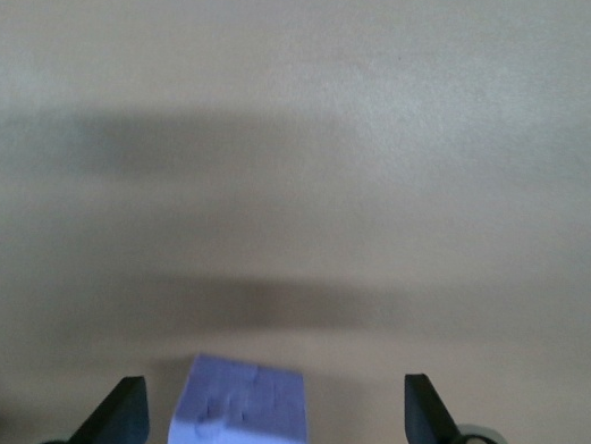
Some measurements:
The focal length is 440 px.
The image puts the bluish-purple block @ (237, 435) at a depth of 196 millimeters.
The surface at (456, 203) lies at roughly 229 millimeters from the camera.
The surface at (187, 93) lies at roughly 217 millimeters from the camera.
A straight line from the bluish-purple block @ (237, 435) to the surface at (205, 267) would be 85 millimeters long.
